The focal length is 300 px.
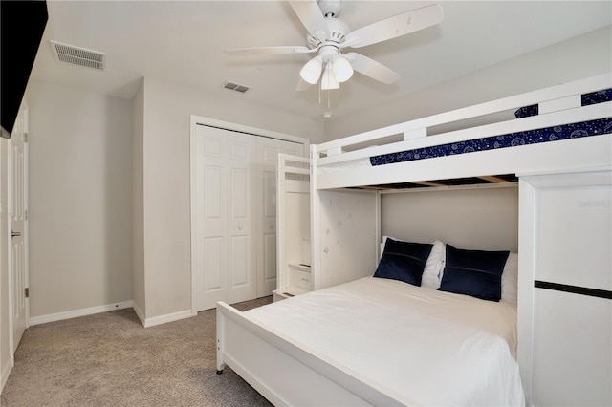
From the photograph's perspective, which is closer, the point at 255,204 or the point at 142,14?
the point at 142,14

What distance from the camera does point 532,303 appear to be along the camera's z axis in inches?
59.7

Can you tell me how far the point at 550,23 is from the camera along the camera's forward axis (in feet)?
7.05

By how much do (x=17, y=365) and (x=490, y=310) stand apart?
3.35 m

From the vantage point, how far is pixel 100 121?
3359 mm

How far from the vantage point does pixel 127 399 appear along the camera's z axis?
177cm

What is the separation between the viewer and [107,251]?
338 cm

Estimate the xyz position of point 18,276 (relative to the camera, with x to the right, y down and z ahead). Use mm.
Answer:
(-2499, 636, 2570)

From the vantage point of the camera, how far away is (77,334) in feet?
8.79

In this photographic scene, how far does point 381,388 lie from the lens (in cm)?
103

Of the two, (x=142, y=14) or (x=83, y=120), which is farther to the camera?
(x=83, y=120)

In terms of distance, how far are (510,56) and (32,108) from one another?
180 inches

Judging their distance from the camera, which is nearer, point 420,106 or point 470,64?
point 470,64

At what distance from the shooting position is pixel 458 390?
1.14 meters

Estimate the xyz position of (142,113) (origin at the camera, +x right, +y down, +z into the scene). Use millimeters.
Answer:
(-1654, -917, 2998)

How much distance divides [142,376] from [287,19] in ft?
8.66

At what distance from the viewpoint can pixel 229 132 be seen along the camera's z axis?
11.6 feet

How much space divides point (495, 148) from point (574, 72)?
1.39 meters

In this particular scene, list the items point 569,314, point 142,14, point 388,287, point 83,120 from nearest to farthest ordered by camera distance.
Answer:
point 569,314 → point 142,14 → point 388,287 → point 83,120

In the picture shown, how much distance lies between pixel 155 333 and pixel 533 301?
9.50 ft

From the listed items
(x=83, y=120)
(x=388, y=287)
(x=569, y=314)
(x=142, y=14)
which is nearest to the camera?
(x=569, y=314)

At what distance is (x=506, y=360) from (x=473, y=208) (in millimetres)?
1714

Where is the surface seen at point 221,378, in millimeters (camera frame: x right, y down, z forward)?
(-563, 1168, 1968)
